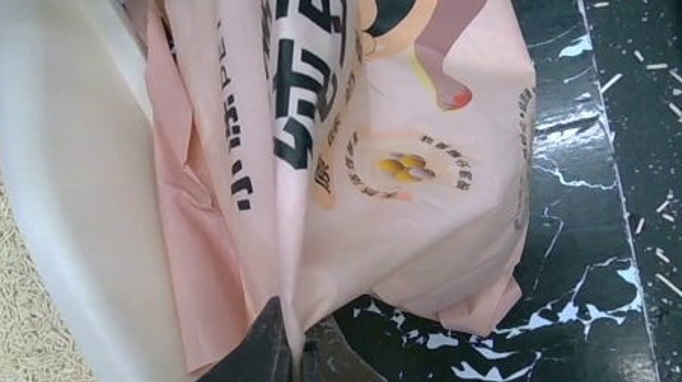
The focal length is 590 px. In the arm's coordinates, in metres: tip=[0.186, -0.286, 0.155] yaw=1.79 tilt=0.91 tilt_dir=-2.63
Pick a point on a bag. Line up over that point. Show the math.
Bag: at (363, 97)
Going straight down, the gripper lands at: (402, 278)
Gap right in the picture: about 0.004 m
Gap up in the picture: about 0.065 m
Picture right, in the arm's axes = (cos(yaw), sin(yaw)) = (cos(1.79), sin(1.79)) = (-0.217, 0.976)
Picture up, in the arm's axes = (-sin(yaw), cos(yaw)) = (-0.976, -0.217)
Move = gap right * picture right + gap up * picture up = 0.004 * (-0.217, 0.976) + 0.065 * (-0.976, -0.217) = (-0.064, -0.010) m
Goal = tip + move = (0.186, -0.286) + (-0.064, -0.010) = (0.122, -0.296) m
Length of the move = sqrt((-0.064)^2 + (-0.010)^2) = 0.065 m
Lined up already (within 0.02 m)? 0.065 >= 0.02, so no
